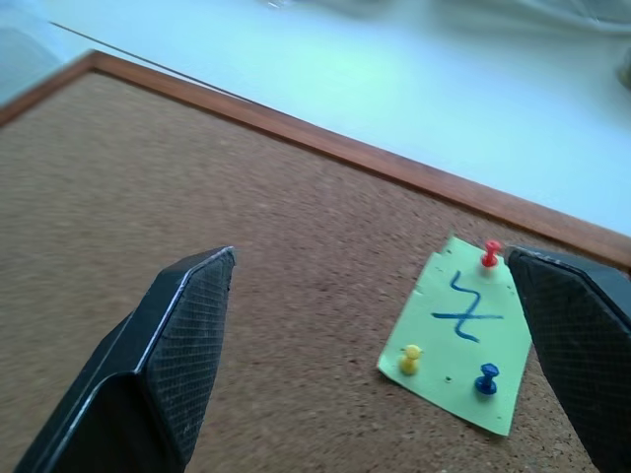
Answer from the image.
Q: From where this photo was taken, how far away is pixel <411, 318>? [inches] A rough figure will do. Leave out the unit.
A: 7
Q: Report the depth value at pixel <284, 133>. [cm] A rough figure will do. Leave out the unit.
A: 24
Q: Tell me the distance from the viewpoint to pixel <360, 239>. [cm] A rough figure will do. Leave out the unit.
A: 19
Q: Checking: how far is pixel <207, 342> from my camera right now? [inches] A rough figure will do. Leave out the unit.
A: 3
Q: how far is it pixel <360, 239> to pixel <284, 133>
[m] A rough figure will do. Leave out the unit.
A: 0.09
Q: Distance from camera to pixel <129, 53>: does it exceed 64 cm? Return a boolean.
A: False
